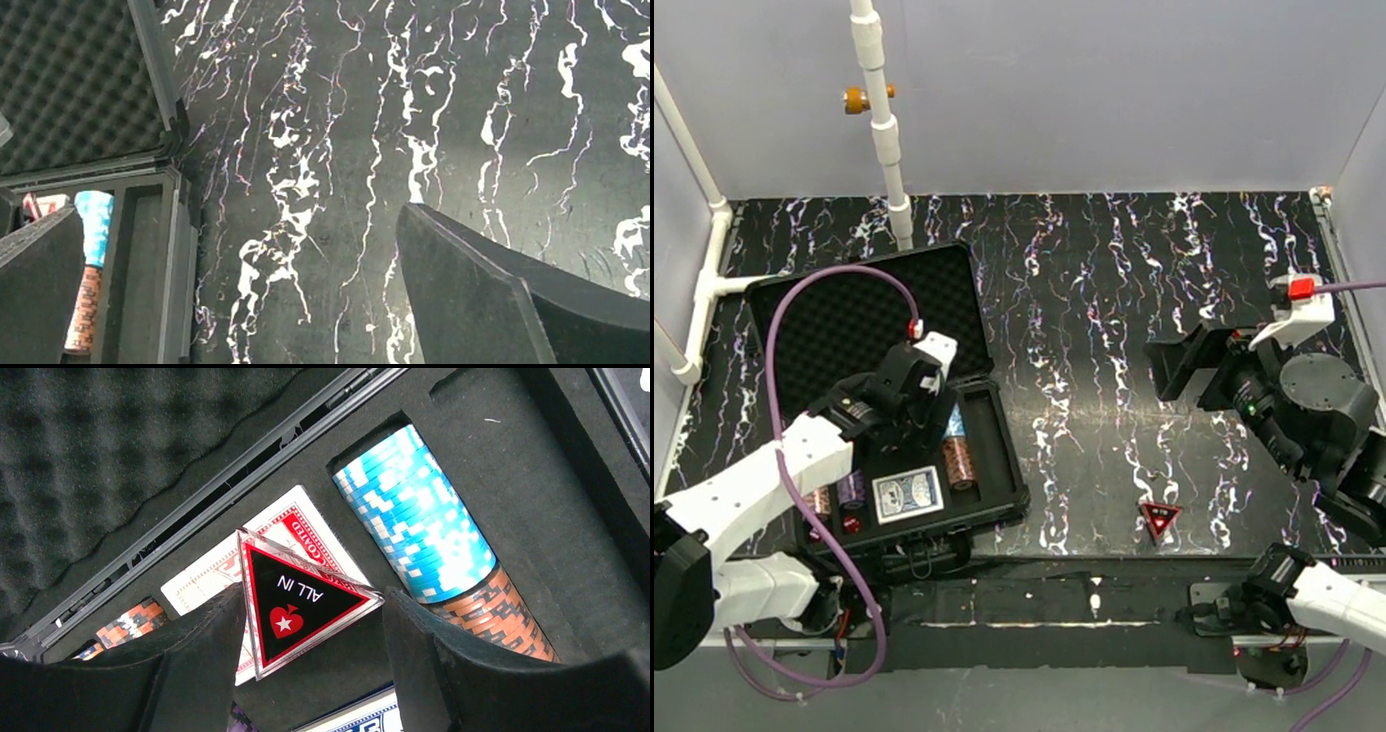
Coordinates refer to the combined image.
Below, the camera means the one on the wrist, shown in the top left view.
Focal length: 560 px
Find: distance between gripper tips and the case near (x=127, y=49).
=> roughly 38.7 cm
